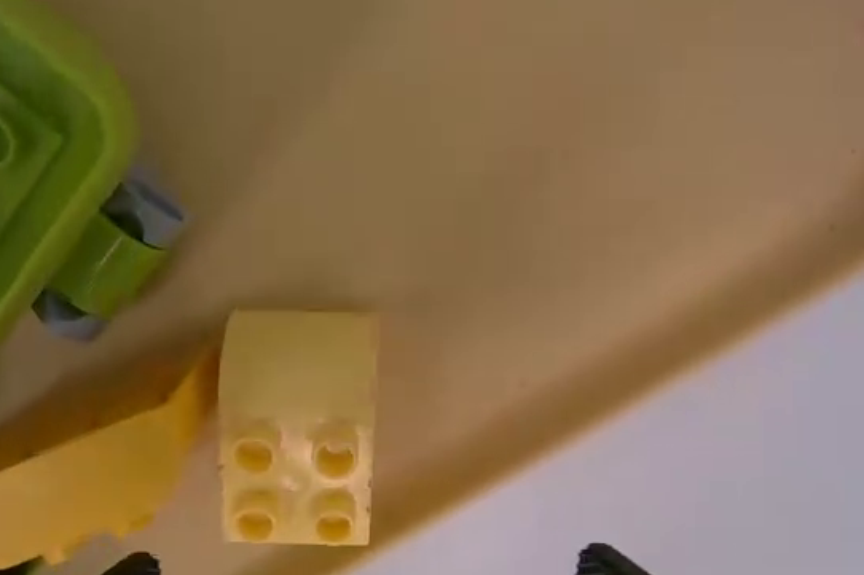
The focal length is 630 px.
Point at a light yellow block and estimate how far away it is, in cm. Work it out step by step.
Position in the image: (295, 368)
Endpoints: (292, 541), (300, 312)
Size in pixels = √((300 - 292)² + (541 - 312)²) = 229 px
True size ≈ 4.9 cm
Depth = focal length · true size / size in pixels = 630 · 4.9 / 229 = 13.5 cm
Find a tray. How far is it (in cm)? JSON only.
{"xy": [574, 176], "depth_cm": 13.0}
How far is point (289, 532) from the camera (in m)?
0.134
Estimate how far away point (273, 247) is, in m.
0.135
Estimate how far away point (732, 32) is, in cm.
12.1
